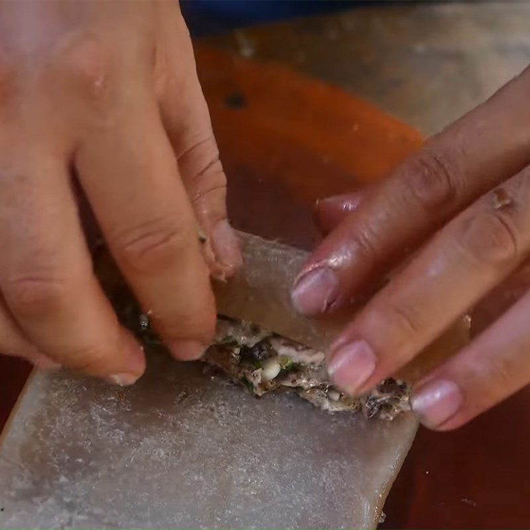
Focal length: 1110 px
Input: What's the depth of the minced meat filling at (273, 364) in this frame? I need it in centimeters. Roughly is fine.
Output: 27
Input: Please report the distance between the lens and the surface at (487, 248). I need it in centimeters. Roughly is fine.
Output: 25
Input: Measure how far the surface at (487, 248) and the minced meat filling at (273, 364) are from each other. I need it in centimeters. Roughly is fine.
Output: 6
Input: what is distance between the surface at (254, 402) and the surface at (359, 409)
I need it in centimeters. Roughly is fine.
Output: 3
